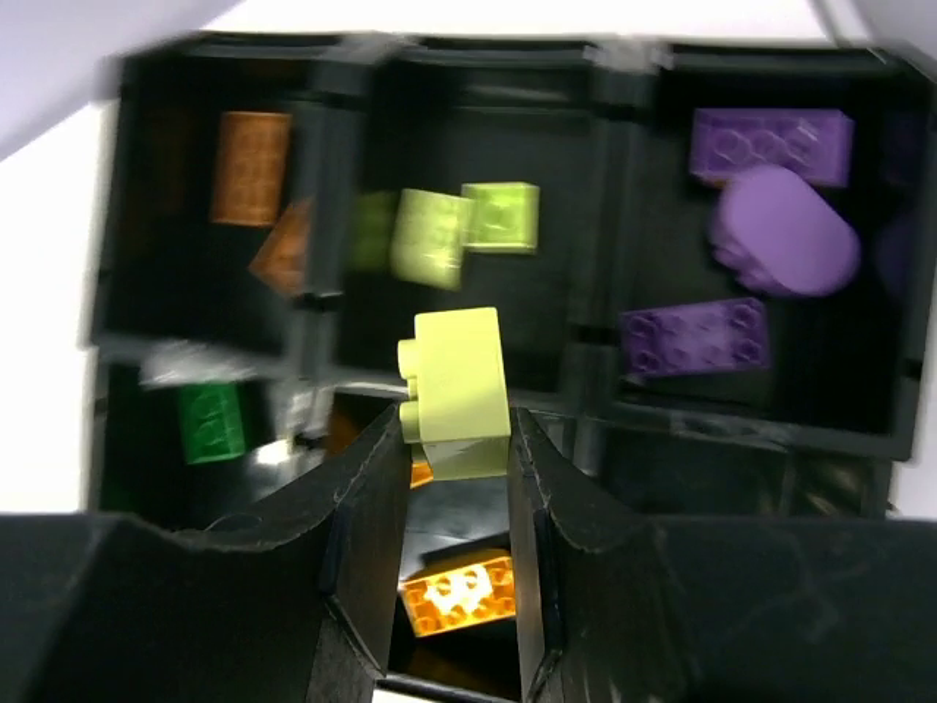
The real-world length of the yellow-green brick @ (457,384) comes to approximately 4.3 cm.
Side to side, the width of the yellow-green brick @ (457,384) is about 2.3 cm.
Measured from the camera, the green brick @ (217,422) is 32.8 cm away.
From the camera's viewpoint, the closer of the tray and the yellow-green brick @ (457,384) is the yellow-green brick.
